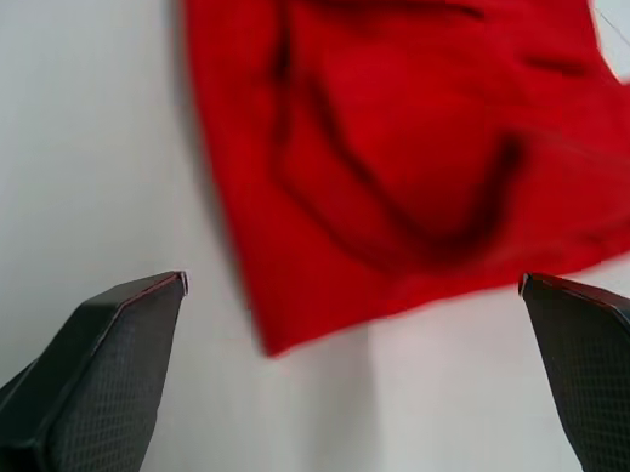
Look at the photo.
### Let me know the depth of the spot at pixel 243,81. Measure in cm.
17.9

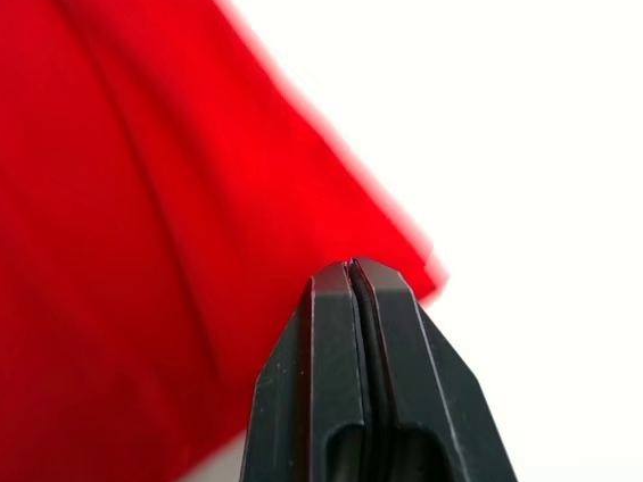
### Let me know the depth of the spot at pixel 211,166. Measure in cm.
11.6

